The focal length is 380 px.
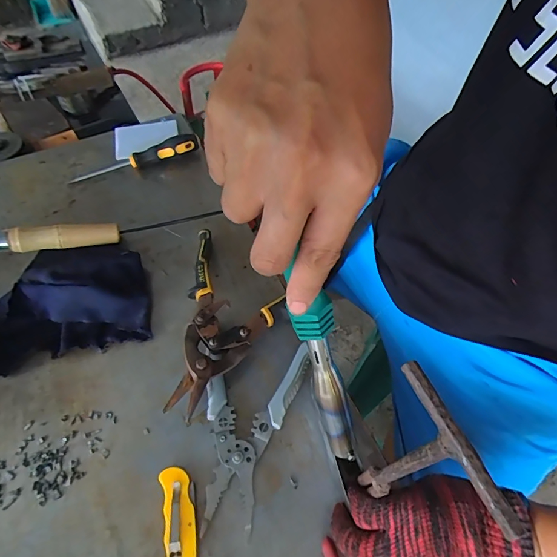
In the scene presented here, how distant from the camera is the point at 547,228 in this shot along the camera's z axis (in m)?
0.277

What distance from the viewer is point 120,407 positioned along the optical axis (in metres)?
0.402

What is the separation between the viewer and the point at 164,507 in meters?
0.344

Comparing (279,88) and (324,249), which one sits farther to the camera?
(324,249)

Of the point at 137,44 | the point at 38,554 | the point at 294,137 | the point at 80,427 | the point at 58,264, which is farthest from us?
the point at 137,44

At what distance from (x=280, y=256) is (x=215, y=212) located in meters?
0.378

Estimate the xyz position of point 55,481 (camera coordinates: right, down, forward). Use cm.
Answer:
(-21.1, 19.2, 36.4)

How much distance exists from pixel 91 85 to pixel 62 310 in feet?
2.419

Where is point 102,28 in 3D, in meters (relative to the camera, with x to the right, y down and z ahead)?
(-0.983, -1.391, 2.142)

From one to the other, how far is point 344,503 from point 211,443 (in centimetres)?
13.5

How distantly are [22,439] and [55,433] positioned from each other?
0.102 ft

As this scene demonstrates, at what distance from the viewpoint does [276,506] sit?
0.353 meters

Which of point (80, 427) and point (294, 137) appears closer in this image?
point (294, 137)

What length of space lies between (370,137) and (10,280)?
50.4 cm

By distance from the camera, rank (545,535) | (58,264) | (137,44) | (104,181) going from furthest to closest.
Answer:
(137,44)
(104,181)
(58,264)
(545,535)

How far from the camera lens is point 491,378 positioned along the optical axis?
394 mm

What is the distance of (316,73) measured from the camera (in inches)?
6.26

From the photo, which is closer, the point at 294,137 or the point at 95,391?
the point at 294,137

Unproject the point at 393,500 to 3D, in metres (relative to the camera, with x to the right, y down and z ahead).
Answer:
(0.088, 0.171, 0.296)

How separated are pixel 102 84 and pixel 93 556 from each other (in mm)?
992

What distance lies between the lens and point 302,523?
13.65 inches

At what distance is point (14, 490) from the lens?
360mm

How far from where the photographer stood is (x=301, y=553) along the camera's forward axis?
1.099 feet
